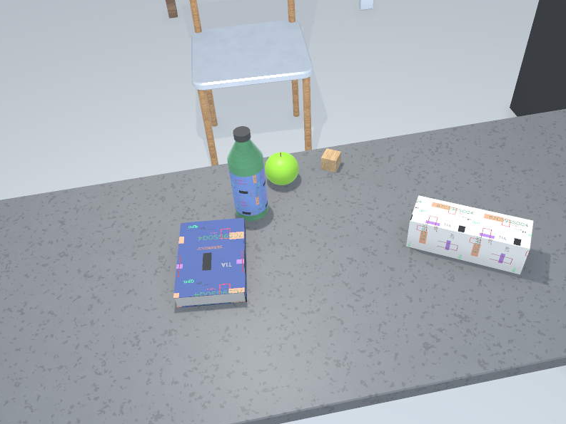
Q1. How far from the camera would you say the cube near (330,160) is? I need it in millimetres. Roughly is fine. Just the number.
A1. 1149

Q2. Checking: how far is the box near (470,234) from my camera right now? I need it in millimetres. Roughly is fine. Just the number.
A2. 934

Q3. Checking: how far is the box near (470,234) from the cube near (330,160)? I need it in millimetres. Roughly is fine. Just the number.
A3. 337

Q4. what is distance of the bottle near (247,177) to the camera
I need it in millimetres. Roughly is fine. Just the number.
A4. 1000

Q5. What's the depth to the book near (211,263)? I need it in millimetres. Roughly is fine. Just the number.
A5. 973

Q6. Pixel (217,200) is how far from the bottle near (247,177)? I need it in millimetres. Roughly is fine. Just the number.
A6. 150

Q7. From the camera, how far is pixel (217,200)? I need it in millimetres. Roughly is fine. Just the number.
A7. 1127

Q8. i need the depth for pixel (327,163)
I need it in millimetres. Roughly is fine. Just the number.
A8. 1159

